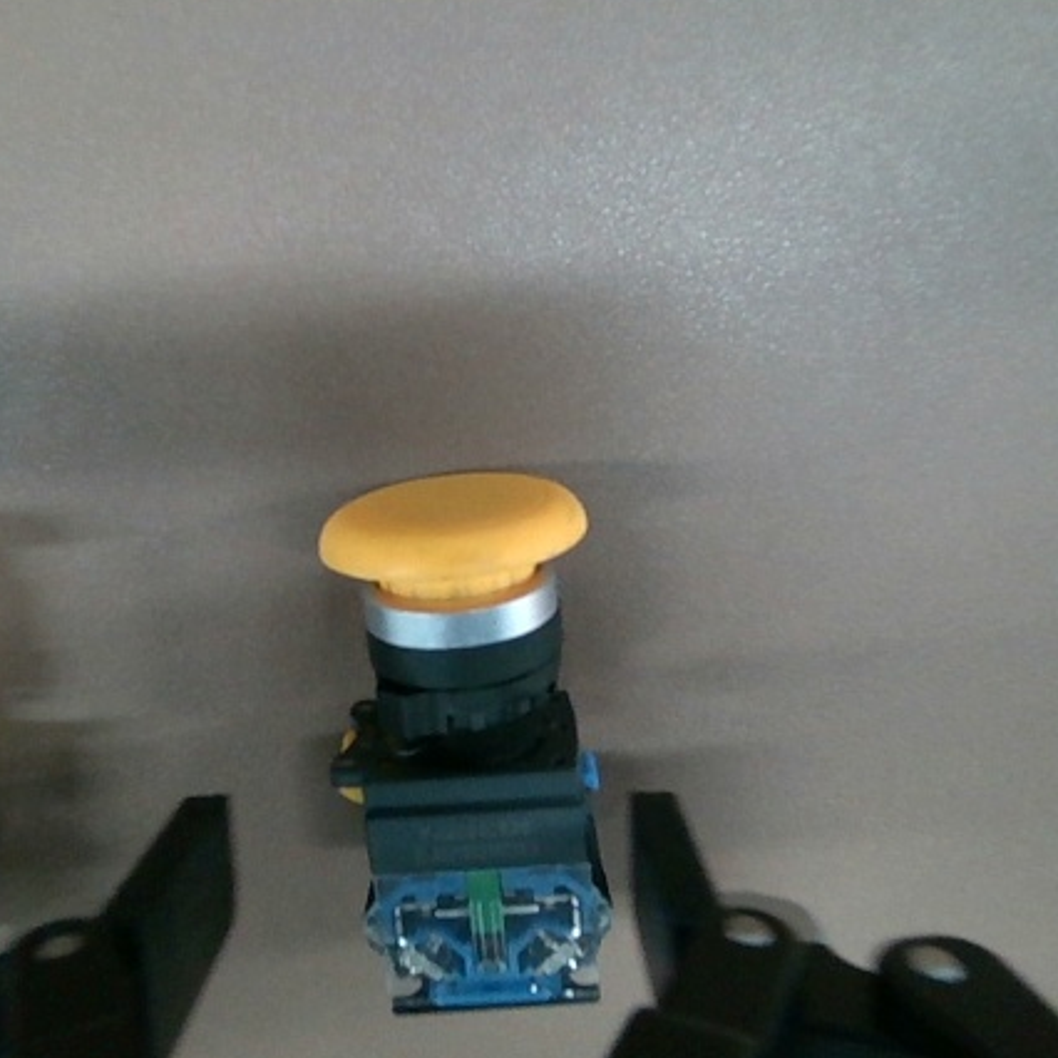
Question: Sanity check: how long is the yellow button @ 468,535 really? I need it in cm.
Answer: 4cm

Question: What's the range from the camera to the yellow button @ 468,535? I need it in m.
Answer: 0.14m

